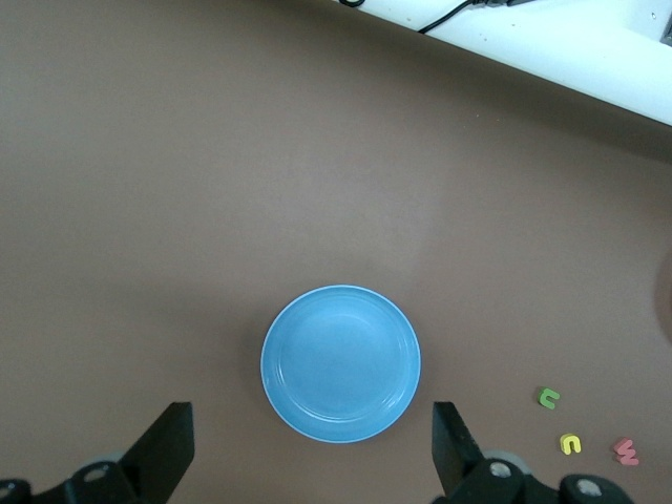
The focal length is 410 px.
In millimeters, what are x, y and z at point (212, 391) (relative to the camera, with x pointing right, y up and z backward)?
(-161, -171, -516)

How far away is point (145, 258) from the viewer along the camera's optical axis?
508mm

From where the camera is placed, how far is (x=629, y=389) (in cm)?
55.3

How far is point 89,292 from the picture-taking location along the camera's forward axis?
0.505 metres

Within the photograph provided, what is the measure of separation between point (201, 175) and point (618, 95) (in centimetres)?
56.1

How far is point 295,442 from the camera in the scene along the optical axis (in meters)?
0.524

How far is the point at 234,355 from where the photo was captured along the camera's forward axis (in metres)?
0.518

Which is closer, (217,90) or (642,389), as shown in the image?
(217,90)

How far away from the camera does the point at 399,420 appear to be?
0.533 metres

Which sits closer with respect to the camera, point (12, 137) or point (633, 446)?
point (12, 137)

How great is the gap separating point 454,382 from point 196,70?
520 millimetres

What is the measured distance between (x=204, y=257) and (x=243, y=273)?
0.053m

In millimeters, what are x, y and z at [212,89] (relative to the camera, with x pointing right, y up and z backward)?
(-160, 210, -510)

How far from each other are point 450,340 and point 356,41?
1.337 feet

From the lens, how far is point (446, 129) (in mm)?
530

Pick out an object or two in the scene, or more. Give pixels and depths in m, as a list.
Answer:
- blue plate [340,364]: 0.522 m

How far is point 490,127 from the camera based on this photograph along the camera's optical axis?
534 millimetres

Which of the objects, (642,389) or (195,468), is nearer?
(195,468)
